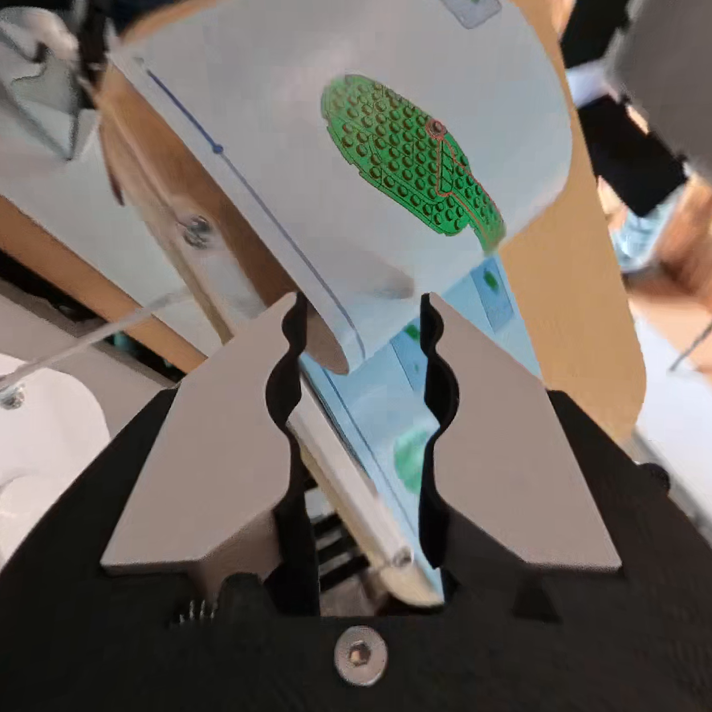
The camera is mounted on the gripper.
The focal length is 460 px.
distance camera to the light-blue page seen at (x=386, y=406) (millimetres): 233
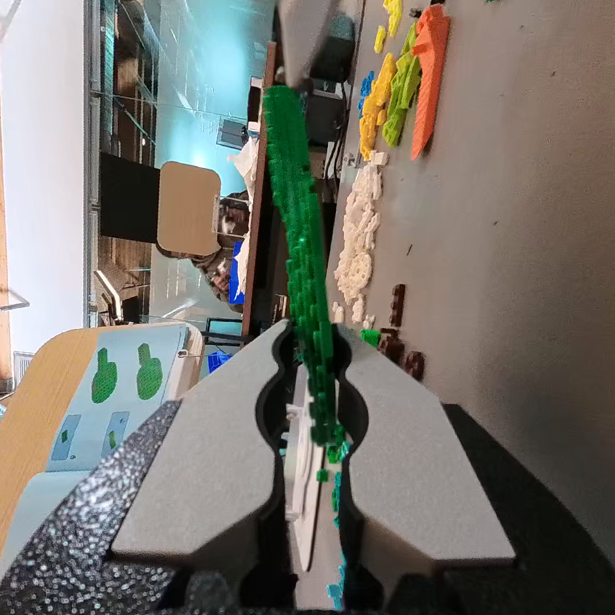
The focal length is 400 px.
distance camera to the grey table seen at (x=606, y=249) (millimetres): 98
